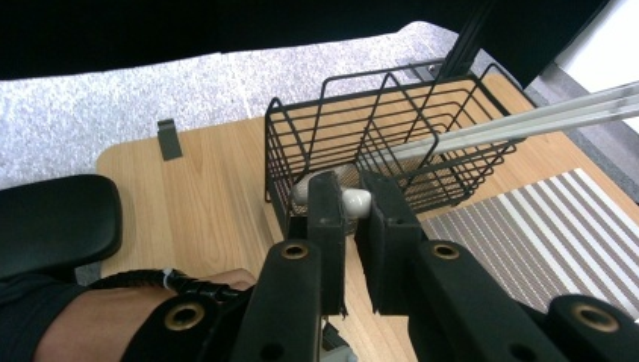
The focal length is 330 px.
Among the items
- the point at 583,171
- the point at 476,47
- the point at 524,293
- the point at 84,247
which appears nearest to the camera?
the point at 84,247

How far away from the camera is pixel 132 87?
4.145ft

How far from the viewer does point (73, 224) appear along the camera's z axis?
28.8 centimetres

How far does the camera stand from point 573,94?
5.143ft

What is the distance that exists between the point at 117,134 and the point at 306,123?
98.8 cm

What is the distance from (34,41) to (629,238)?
134.0 centimetres

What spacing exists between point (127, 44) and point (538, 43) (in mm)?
1379

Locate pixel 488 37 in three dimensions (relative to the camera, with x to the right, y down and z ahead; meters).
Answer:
(0.676, -0.576, 1.307)

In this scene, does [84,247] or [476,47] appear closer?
[84,247]

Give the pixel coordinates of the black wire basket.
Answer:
(392, 135)

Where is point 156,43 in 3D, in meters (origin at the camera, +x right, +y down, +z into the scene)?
(-0.525, -0.444, 1.051)

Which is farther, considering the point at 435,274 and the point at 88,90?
the point at 88,90

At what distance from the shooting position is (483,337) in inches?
1.88

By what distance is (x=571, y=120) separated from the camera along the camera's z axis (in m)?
0.239

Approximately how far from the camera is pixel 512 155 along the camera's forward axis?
17.19 inches

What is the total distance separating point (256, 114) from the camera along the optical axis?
126.7 cm

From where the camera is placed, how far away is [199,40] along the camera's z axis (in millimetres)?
1104

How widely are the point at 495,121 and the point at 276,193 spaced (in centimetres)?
20.3

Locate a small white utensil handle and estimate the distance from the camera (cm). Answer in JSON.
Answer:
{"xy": [355, 200], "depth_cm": 8.9}
